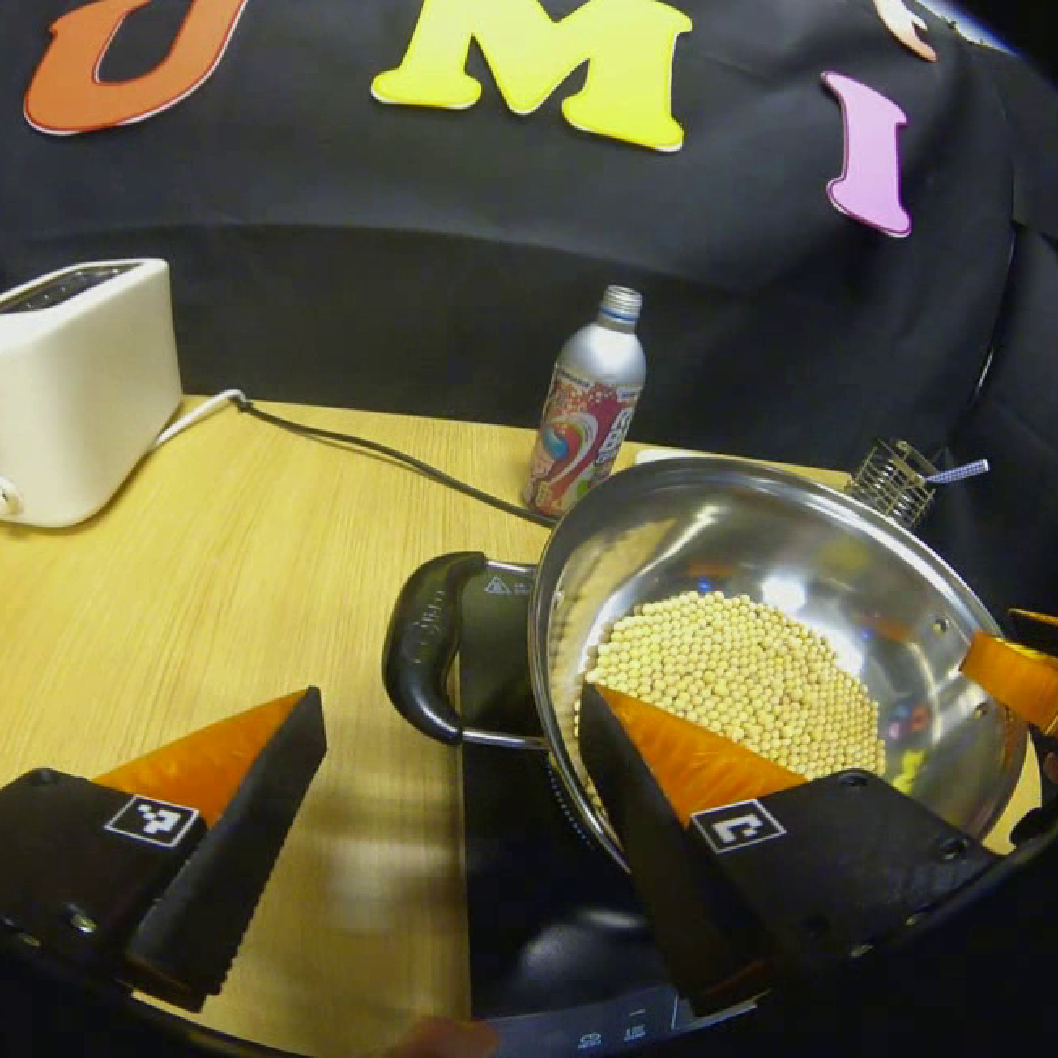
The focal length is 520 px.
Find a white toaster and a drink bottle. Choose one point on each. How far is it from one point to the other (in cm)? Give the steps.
White toaster: at (60, 386), depth ≈ 22.9 cm
Drink bottle: at (590, 412), depth ≈ 31.9 cm
Difference in the image plane ≈ 31.6 cm
Depth difference = 31.9 - 22.9 = 9.0 cm
Straight-line distance = √(difference in the image plane² + depth difference²) = √(31.6² + 9.0²) = 32.9 cm
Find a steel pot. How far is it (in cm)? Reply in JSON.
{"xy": [783, 527], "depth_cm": 24.8}
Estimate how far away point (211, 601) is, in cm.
26.0
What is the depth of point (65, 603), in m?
0.229
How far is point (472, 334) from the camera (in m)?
0.548
